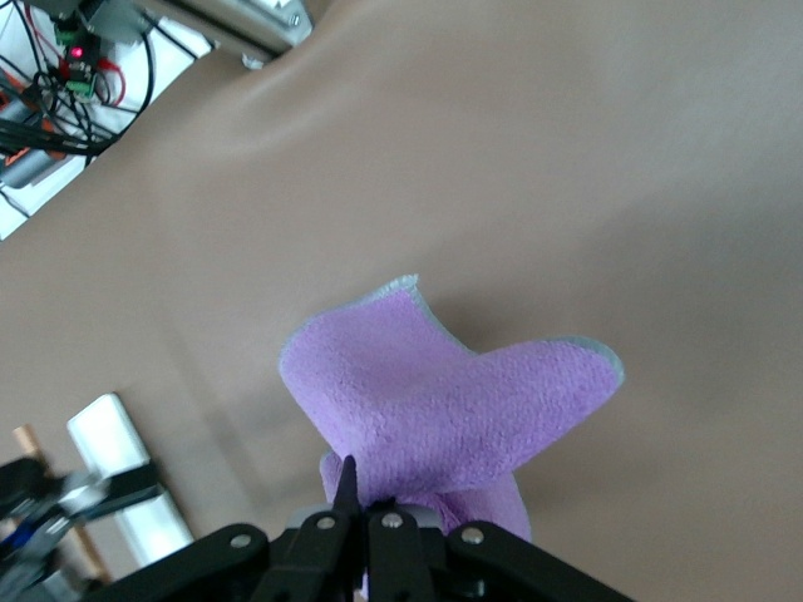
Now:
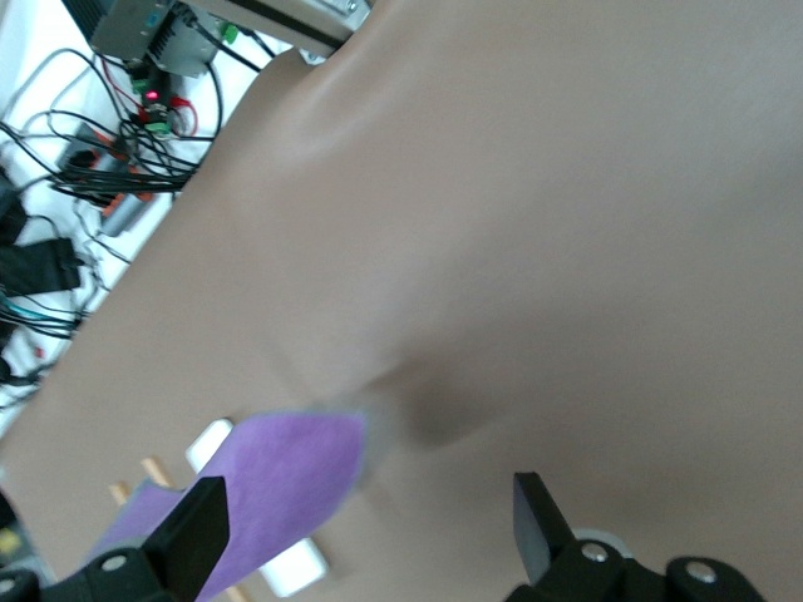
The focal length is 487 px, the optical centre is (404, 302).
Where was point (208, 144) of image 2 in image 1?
[133, 117]
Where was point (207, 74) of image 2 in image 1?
[142, 45]
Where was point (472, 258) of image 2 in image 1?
[372, 282]
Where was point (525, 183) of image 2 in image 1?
[428, 224]
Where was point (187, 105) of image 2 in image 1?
[116, 71]
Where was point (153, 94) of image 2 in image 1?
[79, 52]
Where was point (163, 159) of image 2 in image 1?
[82, 122]
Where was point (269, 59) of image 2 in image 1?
[207, 49]
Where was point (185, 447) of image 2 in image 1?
[66, 417]
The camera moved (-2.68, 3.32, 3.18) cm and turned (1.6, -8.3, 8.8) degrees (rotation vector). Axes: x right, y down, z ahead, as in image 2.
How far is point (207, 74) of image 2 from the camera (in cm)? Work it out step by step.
Same point in image 1: (142, 45)
Lens distortion: small
Corrected for the turn = (142, 45) rotated by (-1.6, 8.3, -8.8) degrees = (198, 113)
Shift in y = 113 − 74 = 39 px
Pixels from centre = 113 − 302 = -189 px
Depth = (focal length × move down − pixels from centre × move ahead) / shift = (487 × 3.32 − (-189) × 3.18) / 39 = (1616.84 − (-601.02)) / 39 = 2217.86 / 39 = 56.9 cm
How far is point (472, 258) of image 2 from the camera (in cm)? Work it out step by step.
Same point in image 1: (372, 282)
Lens distortion: small
Corrected for the turn = (372, 282) rotated by (-1.6, 8.3, -8.8) degrees = (441, 295)
Shift in y = 295 − 258 = 37 px
Pixels from centre = 295 − 302 = -7 px
Depth = (focal length × move down − pixels from centre × move ahead) / shift = (487 × 3.32 − (-7) × 3.18) / 37 = (1616.84 − (-22.26)) / 37 = 1639.1 / 37 = 44.3 cm
